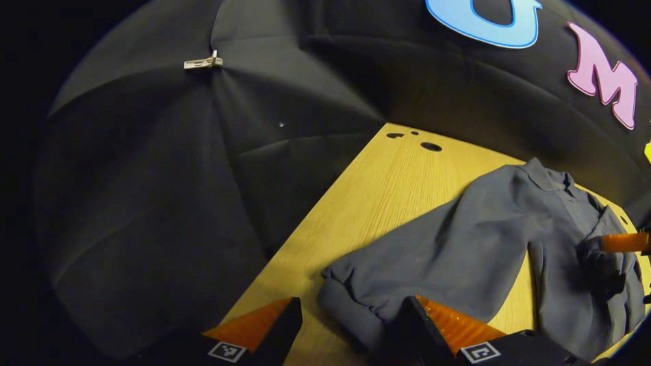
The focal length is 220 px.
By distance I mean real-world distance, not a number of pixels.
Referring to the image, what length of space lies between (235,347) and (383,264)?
0.150m

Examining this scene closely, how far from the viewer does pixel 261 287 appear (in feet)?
0.567

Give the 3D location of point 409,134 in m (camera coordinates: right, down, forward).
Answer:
(0.214, -0.150, 0.533)

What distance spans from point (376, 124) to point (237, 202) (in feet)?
1.497

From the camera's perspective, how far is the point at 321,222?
9.90 inches

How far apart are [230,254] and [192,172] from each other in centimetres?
28.4

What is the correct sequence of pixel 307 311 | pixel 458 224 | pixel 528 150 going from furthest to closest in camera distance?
pixel 528 150
pixel 458 224
pixel 307 311

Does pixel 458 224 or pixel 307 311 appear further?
pixel 458 224

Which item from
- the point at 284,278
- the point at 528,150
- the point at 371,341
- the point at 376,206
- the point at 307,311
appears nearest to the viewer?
the point at 371,341

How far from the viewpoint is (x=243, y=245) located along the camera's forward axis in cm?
58.6

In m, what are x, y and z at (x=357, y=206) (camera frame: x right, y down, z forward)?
(0.041, 0.034, 0.279)

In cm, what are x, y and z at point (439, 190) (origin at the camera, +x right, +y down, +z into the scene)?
(18.1, 1.1, 31.6)

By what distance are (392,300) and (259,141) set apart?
509mm

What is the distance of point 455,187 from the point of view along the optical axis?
1.064ft

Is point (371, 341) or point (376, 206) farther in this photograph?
point (376, 206)

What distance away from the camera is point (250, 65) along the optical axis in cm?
44.0

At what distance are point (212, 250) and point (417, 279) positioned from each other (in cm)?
53.3

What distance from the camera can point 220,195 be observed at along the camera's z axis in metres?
0.514

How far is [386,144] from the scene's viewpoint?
47.0 cm

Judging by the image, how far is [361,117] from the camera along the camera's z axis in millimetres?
585

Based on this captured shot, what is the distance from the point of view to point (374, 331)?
120mm

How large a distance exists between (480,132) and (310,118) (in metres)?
0.463

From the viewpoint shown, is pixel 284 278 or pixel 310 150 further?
pixel 310 150
